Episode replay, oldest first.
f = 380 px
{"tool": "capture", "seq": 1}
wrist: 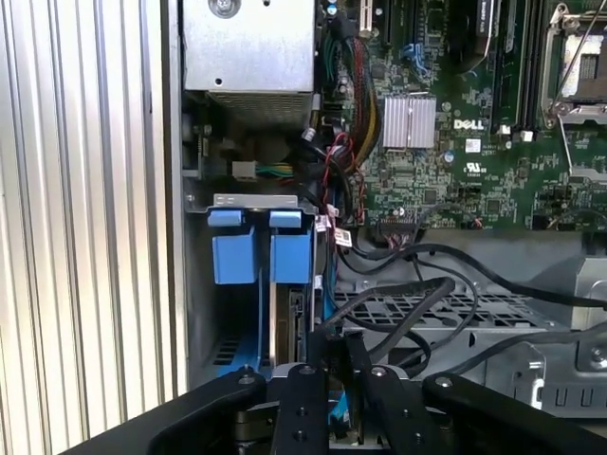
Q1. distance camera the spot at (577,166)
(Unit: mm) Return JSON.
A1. {"answer_mm": 334}

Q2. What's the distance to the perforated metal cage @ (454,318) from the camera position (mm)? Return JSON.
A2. {"answer_mm": 290}

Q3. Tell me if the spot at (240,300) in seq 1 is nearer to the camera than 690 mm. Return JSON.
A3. {"answer": true}

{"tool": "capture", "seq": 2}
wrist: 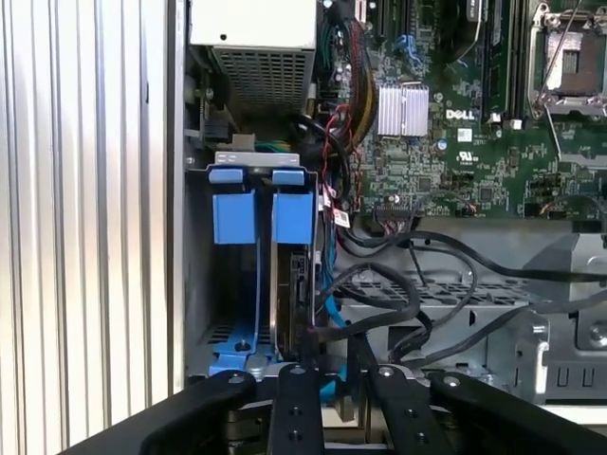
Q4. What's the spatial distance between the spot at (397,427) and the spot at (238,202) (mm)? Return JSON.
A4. {"answer_mm": 142}

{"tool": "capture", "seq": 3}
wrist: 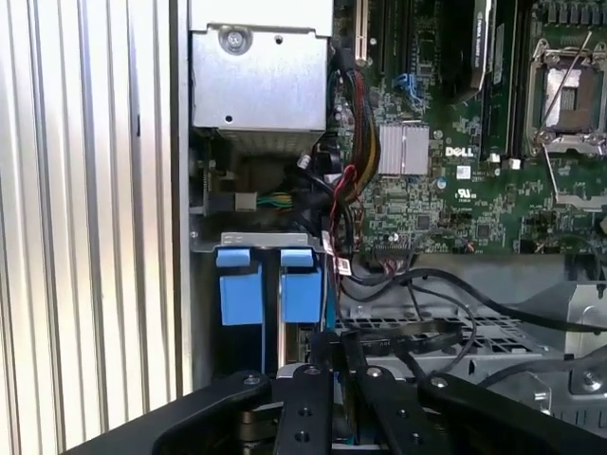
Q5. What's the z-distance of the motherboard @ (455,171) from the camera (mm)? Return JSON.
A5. {"answer_mm": 339}

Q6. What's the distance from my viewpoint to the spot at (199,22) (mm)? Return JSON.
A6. {"answer_mm": 167}

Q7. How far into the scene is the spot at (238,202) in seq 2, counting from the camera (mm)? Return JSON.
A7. {"answer_mm": 198}

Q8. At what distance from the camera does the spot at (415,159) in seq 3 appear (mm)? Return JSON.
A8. {"answer_mm": 325}

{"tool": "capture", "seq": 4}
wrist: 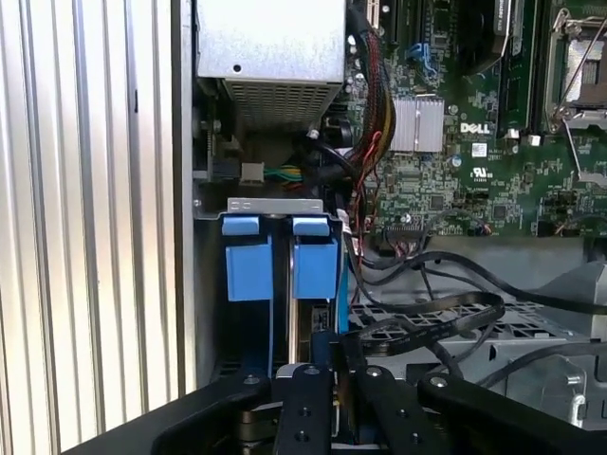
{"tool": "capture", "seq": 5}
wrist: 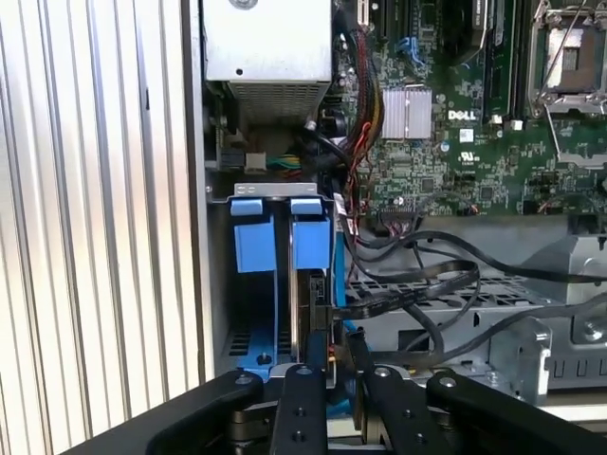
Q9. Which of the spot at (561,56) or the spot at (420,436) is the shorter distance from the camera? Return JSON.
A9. {"answer": "spot at (420,436)"}

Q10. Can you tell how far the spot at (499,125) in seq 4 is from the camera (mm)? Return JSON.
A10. {"answer_mm": 317}

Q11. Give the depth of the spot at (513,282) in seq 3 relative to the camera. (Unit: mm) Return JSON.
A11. {"answer_mm": 368}

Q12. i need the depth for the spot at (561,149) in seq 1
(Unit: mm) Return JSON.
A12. {"answer_mm": 334}

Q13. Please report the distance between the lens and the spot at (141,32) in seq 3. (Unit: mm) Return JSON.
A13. {"answer_mm": 319}

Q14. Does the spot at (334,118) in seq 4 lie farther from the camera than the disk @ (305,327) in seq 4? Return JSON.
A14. {"answer": true}

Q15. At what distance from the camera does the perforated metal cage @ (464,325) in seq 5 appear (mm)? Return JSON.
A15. {"answer_mm": 285}

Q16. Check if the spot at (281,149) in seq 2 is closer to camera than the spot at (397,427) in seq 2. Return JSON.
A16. {"answer": false}

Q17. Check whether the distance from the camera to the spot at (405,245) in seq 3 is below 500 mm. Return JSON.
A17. {"answer": true}

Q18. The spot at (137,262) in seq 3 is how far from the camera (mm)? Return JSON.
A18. {"answer_mm": 336}

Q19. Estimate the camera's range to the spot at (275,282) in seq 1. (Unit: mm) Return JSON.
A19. {"answer_mm": 209}

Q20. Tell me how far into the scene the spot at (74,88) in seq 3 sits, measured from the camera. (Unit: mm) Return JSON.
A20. {"answer_mm": 317}

